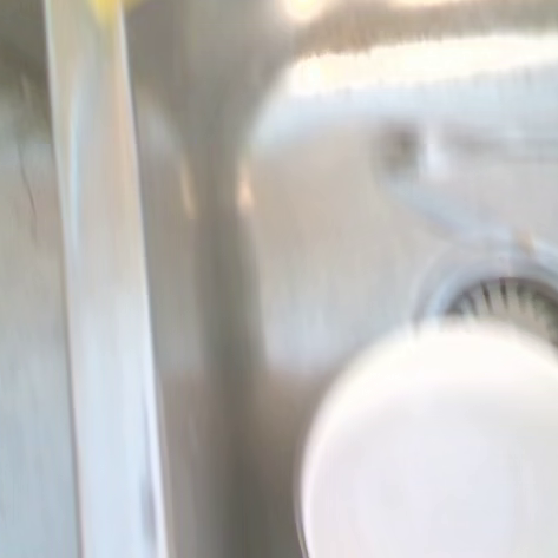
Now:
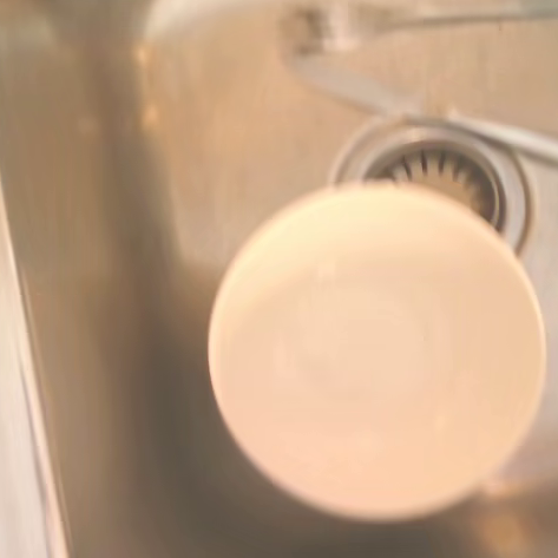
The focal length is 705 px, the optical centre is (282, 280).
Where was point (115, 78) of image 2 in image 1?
[215, 186]
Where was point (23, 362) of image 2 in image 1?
[151, 487]
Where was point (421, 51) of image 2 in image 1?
[508, 182]
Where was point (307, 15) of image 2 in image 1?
[402, 143]
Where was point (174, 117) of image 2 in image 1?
[265, 225]
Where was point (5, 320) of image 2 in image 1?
[138, 443]
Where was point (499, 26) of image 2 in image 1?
out of view
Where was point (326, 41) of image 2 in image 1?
[416, 166]
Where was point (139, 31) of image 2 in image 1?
[241, 144]
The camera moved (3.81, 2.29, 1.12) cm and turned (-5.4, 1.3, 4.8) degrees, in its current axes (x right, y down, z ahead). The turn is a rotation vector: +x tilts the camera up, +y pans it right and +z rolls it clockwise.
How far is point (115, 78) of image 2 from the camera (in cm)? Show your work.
Same point in image 1: (215, 186)
Lens distortion: small
Without the rotation = (215, 186) rotated by (5.4, -1.3, -4.8) degrees = (187, 124)
Disparity in x = 187 - 115 = 72 px
Pixels from centre = 187 - 282 = -95 px
Depth = (focal length · move right - pixels from centre · move ahead) / disparity = (705 · 3.81 - (-95) · 1.12) / 72 = (2686.05 - (-106.4)) / 72 = 2792.45 / 72 = 38.8 cm
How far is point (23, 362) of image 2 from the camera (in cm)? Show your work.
Same point in image 1: (151, 487)
Lens distortion: small
Without the rotation = (151, 487) rotated by (5.4, -1.3, -4.8) degrees = (152, 428)
Disparity in x = 152 - 23 = 129 px
Pixels from centre = 152 - 282 = -130 px
Depth = (focal length · move right - pixels from centre · move ahead) / disparity = (705 · 3.81 - (-130) · 1.12) / 129 = (2686.05 - (-145.6)) / 129 = 2831.65 / 129 = 22.0 cm
